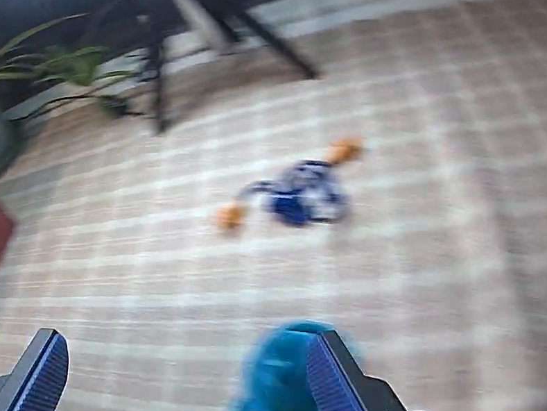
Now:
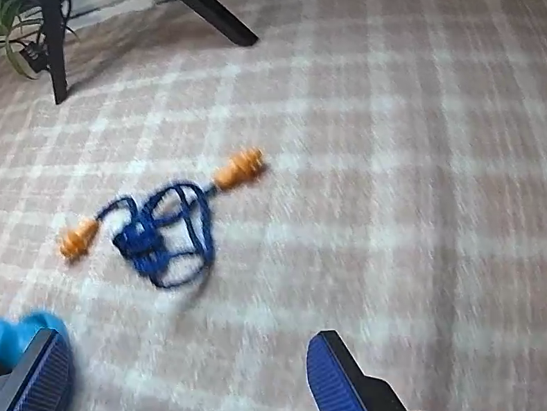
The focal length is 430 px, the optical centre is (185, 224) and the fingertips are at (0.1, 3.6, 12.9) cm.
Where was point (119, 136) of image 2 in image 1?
[234, 148]
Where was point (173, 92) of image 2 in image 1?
[267, 115]
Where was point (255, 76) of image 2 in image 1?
[328, 96]
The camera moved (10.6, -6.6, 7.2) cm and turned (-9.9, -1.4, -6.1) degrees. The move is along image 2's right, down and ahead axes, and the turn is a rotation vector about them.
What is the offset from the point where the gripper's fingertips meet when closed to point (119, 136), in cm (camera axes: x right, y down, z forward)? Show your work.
Match in image 1: (234, 148)
Lens distortion: small
Without the rotation = (234, 148) rotated by (9.9, 1.4, 6.1) degrees = (259, 75)
Shift in x = 259 - 119 = 140 px
Pixels from centre = 259 - 185 = 74 px
Depth = (focal length × move right - pixels from centre × move ahead) / shift = (430 × 10.6 - 74 × 7.2) / 140 = (4558 - 532.8) / 140 = 4025.2 / 140 = 28.8 cm
Right of the camera = (x - centre x) × depth / focal length = (119 - 185) × 28.8 / 430 = -4.4 cm
Down from the camera = (y - centre y) × depth / focal length = (136 - 224) × 28.8 / 430 = -5.9 cm
Offset = (right, down, depth) - fingertips = (-4.4, -5.9, 28.8) - (0.1, 3.6, 12.9) = (-4.5, -9.5, 15.9) cm
Is that point where the fingertips would close? no
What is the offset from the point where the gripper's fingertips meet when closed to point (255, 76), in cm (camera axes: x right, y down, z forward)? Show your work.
Match in image 1: (328, 96)
Lens distortion: too large to triangulate
Depth ≈ 25.5 cm
Right of the camera ≈ 4.4 cm
Down from the camera ≈ -9.3 cm
Offset = (right, down, depth) - fingertips = (4.4, -9.3, 25.5) - (0.1, 3.6, 12.9) = (4.3, -12.9, 12.6) cm
Is that point where the fingertips would close? no
